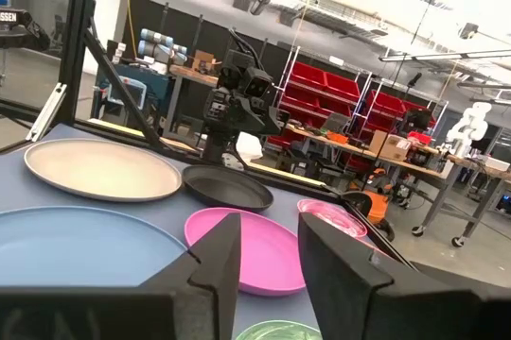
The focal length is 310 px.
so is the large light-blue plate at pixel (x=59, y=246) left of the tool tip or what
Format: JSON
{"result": true}
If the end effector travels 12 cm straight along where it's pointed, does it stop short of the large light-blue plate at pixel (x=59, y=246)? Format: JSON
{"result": true}
